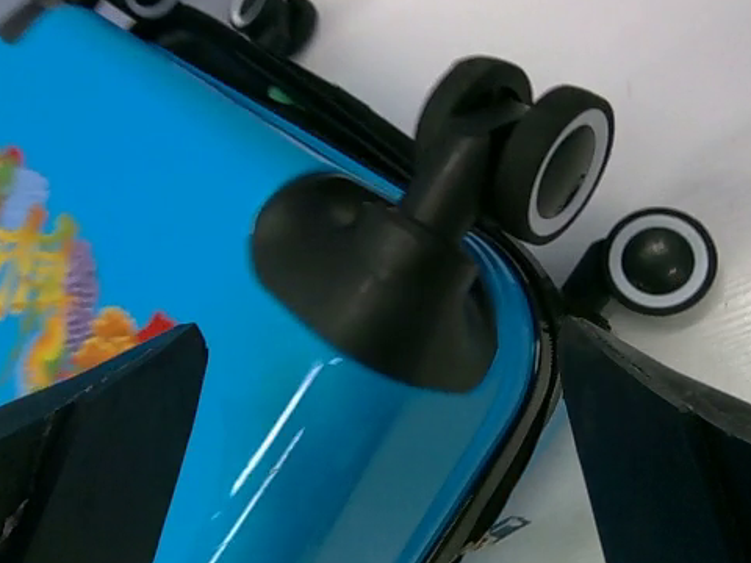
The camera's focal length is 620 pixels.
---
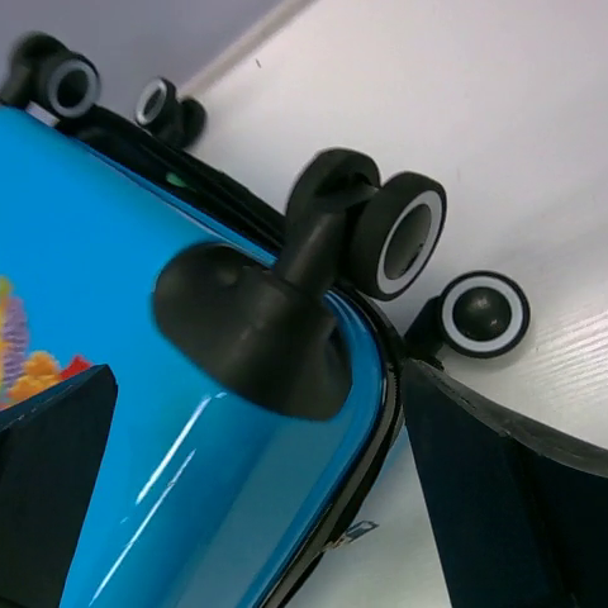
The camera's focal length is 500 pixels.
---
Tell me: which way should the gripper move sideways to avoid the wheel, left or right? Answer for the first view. left
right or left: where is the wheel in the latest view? right
